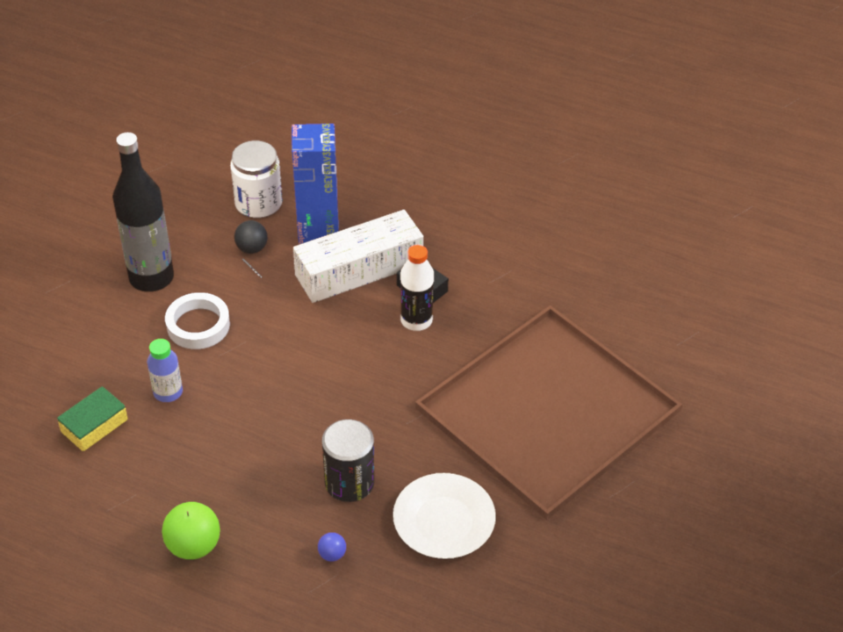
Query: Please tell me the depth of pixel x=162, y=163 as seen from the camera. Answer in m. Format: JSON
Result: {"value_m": 2.63}
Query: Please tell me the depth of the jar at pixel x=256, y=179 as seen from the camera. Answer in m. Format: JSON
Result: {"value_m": 2.46}
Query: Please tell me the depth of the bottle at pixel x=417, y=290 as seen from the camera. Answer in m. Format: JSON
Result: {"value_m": 2.29}
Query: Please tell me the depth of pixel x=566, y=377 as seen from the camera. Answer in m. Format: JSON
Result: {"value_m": 2.29}
